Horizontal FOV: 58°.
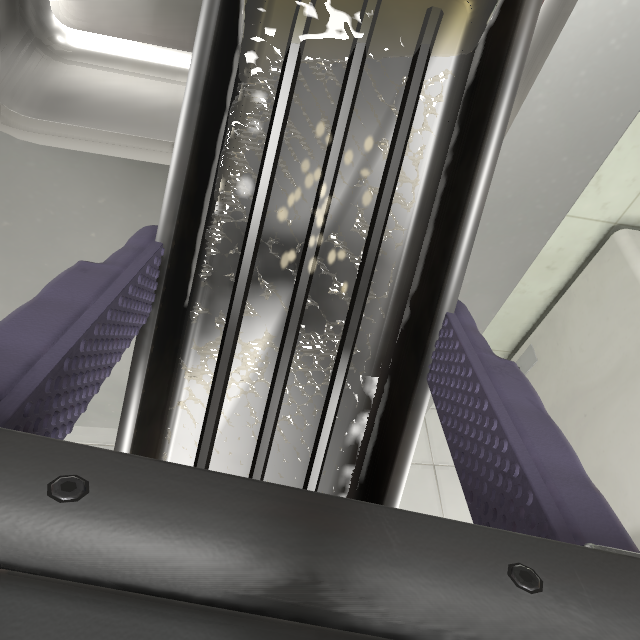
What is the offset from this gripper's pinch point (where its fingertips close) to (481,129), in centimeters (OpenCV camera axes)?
(6.0, -5.3, -2.0)

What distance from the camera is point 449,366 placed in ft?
0.580

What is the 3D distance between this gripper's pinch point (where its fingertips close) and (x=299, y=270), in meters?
0.010

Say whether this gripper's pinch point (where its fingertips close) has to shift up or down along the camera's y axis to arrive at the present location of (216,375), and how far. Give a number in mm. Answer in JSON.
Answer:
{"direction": "down", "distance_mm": 31}

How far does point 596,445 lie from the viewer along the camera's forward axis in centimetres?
152.7

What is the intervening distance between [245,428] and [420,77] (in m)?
0.145

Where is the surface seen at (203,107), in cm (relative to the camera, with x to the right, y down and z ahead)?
(-3.6, -6.7, 17.9)

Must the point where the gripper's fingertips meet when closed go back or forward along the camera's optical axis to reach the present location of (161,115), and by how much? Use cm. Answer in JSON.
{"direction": "forward", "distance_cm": 8.6}

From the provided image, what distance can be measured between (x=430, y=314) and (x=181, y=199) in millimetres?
91

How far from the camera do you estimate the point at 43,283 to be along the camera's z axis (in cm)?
44.7

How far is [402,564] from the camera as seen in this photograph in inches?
2.80

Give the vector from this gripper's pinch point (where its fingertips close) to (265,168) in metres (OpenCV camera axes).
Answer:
(-0.013, -0.044, -0.004)

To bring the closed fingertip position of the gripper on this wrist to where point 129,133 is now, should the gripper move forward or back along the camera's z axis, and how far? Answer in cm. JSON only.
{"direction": "forward", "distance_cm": 7.3}

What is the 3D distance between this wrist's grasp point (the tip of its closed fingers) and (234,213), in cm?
3.8

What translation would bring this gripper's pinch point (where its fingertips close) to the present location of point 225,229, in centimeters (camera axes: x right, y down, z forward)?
(-2.8, -2.3, 0.3)

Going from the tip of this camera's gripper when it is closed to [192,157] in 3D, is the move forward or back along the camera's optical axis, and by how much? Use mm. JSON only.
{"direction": "back", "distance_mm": 27}

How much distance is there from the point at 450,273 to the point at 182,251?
91 millimetres

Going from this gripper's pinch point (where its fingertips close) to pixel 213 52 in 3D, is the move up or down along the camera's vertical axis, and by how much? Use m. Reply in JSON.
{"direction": "up", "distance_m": 0.072}

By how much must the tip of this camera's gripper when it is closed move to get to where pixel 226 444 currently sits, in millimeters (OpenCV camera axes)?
(-30, 59, 17)

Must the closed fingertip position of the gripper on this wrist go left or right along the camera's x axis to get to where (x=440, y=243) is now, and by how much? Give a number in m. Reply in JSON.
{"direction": "right", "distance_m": 0.049}
